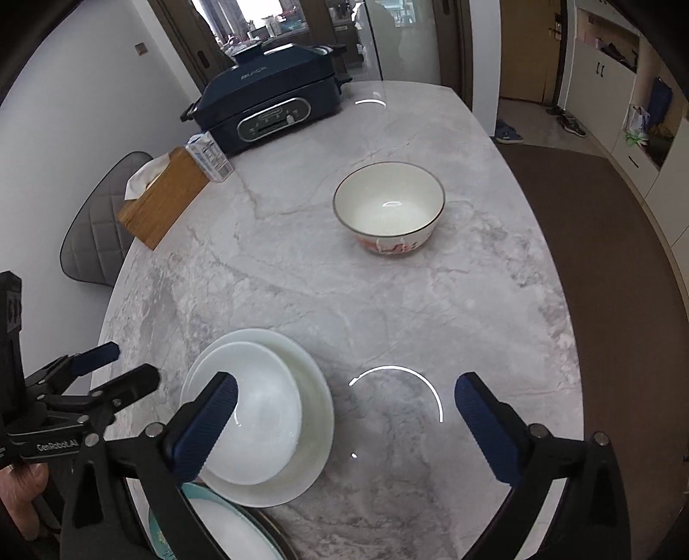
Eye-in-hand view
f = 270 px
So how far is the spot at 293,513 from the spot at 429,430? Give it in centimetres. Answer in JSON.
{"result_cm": 15.7}
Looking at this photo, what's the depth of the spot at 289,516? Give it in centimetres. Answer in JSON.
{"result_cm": 19.0}
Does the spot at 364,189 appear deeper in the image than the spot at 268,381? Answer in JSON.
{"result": true}
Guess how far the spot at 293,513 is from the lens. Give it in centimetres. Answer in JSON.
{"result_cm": 19.1}
